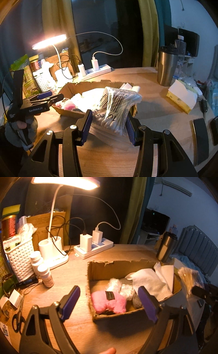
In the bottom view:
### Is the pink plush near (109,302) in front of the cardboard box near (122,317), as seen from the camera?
Yes

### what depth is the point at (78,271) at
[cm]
About 25.5 cm

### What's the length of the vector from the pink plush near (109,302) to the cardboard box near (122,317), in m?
About 0.065 m

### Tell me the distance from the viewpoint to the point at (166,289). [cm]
About 17.9 cm

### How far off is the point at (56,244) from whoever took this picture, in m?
About 0.241 m

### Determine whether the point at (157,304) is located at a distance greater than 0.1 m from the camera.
No

